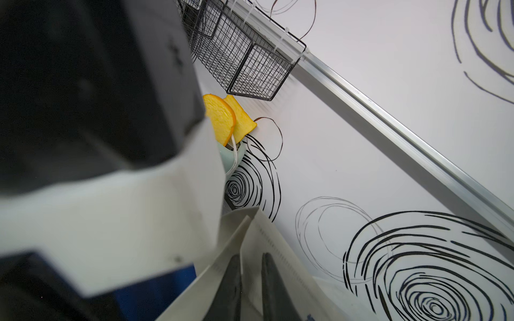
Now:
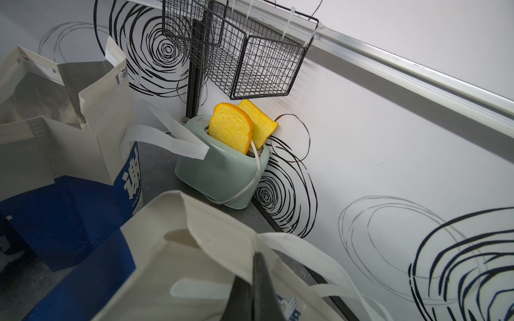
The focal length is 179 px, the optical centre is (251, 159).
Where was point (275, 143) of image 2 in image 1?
[251, 141]
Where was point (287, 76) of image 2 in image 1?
[273, 85]
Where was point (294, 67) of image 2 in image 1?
[280, 79]
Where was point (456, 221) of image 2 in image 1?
[379, 219]
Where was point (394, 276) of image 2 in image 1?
[333, 263]
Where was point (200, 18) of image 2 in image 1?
[195, 6]
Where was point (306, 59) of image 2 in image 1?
[290, 74]
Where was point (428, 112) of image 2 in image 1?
[371, 137]
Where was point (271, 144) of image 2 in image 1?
[246, 142]
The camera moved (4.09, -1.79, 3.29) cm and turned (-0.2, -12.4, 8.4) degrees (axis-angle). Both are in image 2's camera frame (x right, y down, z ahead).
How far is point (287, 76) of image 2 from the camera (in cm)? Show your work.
In image 1: (273, 85)
Lens distortion: small, but non-square pixels can throw off triangulation
Depth by eye ≈ 35.0 cm
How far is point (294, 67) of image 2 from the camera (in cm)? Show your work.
In image 1: (280, 79)
Lens distortion: small, but non-square pixels can throw off triangulation
Depth by eye ≈ 34.8 cm
